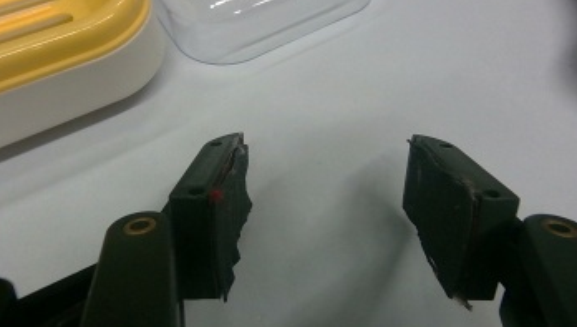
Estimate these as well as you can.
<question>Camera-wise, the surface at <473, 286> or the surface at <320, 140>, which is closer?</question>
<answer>The surface at <473, 286></answer>
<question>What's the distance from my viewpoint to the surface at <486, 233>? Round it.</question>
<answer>3 in</answer>
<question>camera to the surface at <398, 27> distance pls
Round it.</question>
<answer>6 in</answer>
